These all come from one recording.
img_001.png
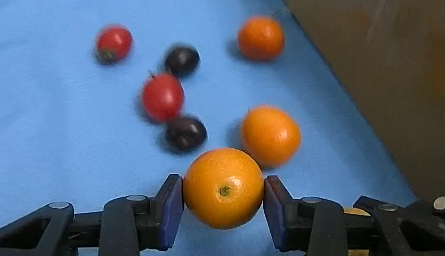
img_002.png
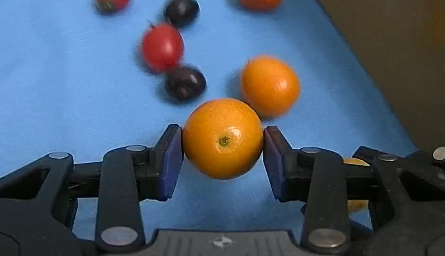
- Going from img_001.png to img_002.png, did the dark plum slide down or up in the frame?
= up
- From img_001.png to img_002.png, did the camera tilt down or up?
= down
